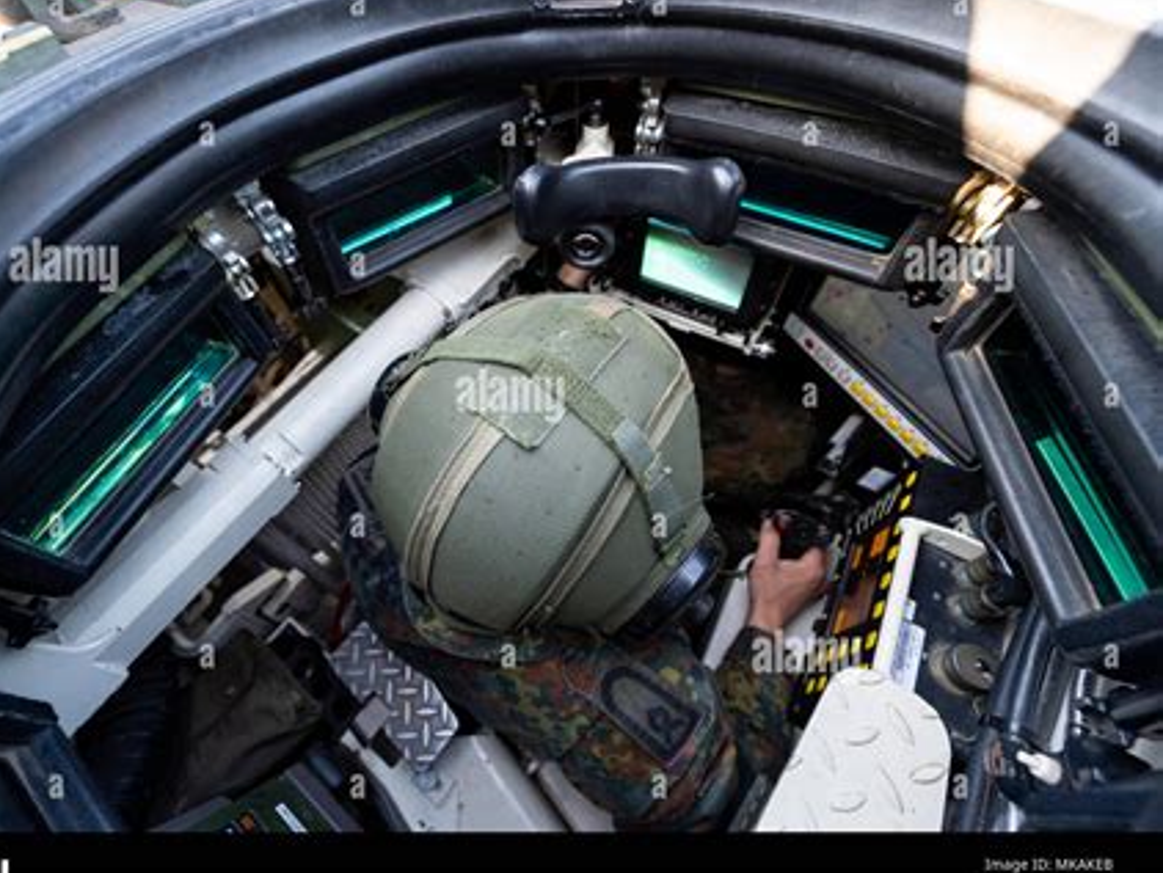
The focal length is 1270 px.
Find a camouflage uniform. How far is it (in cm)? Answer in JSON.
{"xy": [588, 698], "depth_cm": 108.4}
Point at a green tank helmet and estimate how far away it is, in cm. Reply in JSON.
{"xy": [547, 472], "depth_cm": 94.6}
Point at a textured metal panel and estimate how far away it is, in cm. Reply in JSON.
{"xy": [863, 764], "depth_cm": 99.5}
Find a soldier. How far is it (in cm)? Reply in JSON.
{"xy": [571, 560], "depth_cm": 97.0}
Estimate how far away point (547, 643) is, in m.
1.099
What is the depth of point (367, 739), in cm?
124.2
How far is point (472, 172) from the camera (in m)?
1.228
